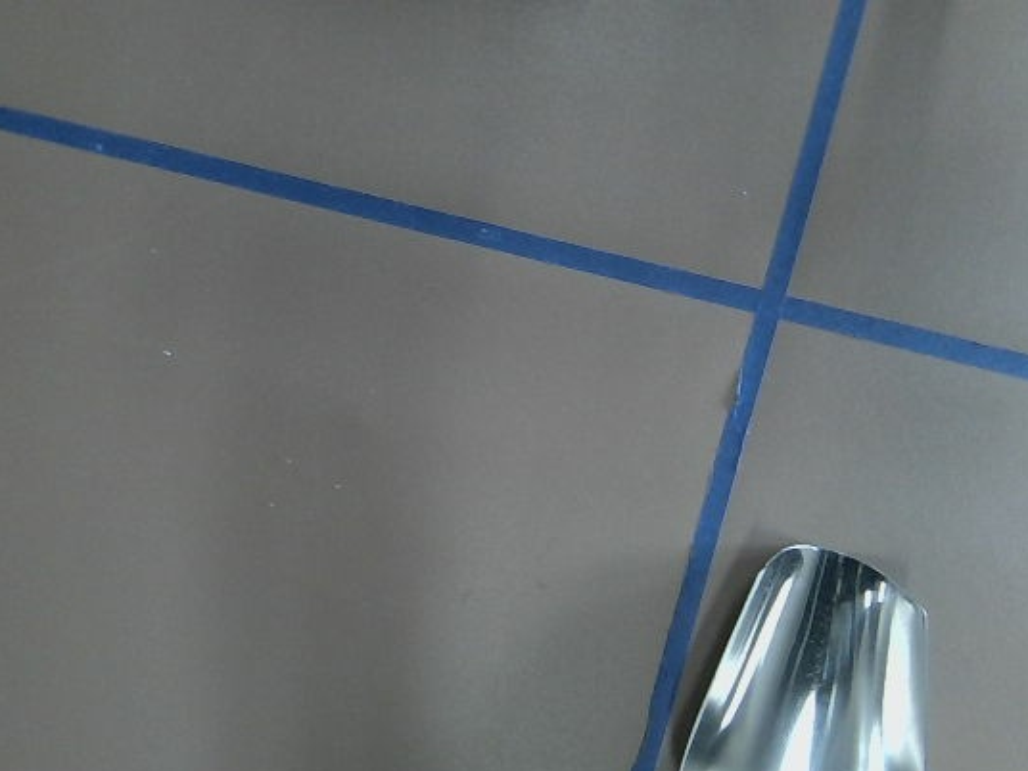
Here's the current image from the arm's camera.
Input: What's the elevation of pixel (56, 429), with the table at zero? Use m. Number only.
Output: 0.000
